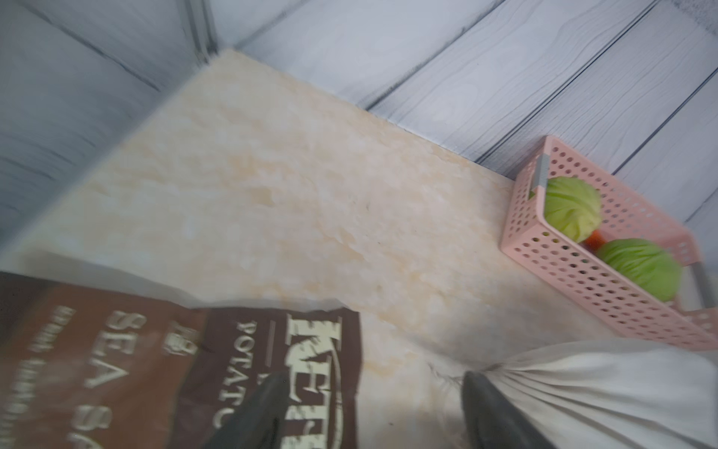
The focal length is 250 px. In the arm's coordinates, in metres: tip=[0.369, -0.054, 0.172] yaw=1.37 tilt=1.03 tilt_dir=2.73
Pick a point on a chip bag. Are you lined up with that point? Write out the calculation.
Chip bag: pixel (249, 368)
Where the gripper would land if lowered vertically: (313, 387)
Error right in the picture ≈ -0.049 m
Error up in the picture ≈ 0.011 m
Picture right, in the arm's axes = (cos(yaw), sin(yaw)) = (cos(1.37), sin(1.37)) = (0.199, 0.980)
Picture up, in the arm's axes = (-sin(yaw), cos(yaw)) = (-0.980, 0.199)
Move = error right · picture right + error up · picture up = -0.049 · (0.199, 0.980) + 0.011 · (-0.980, 0.199) = (-0.021, -0.046) m
New position = tip + move = (0.369, -0.054) + (-0.021, -0.046) = (0.348, -0.100) m
Distance to move = √((-0.021)² + (-0.046)²) = 0.051 m
Lined up (within 0.02 m)? 0.051 ≥ 0.02, so no
